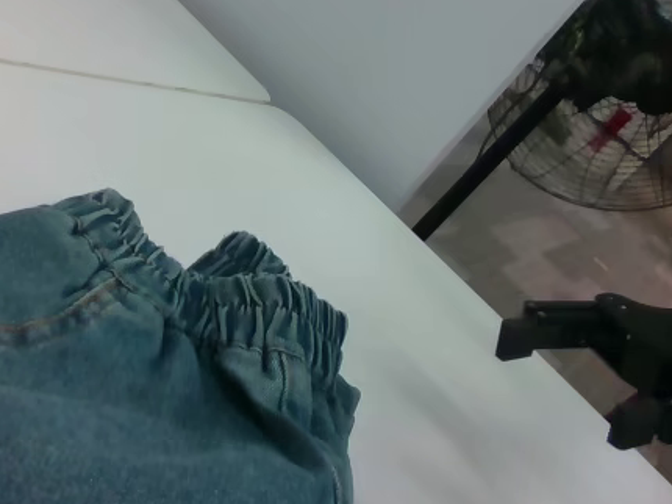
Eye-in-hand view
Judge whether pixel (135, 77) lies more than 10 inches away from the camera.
yep
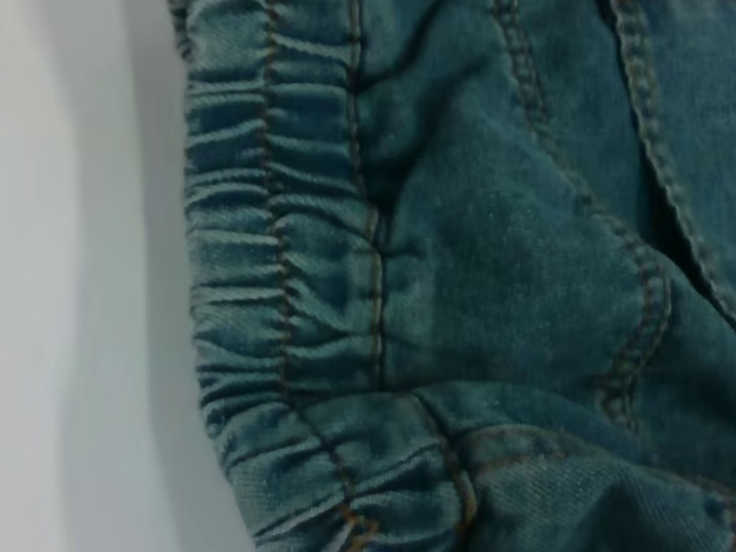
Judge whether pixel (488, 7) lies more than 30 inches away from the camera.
nope
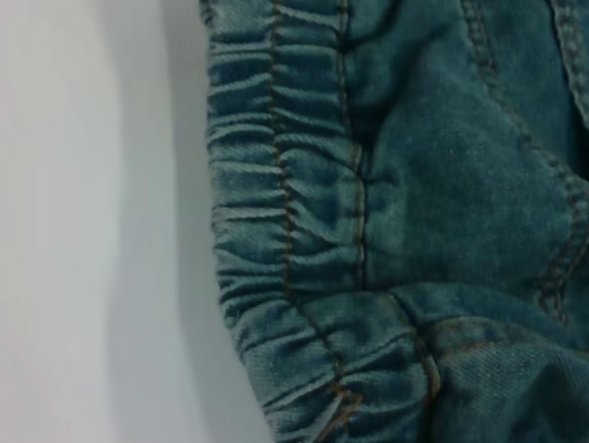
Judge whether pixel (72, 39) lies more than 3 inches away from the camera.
yep
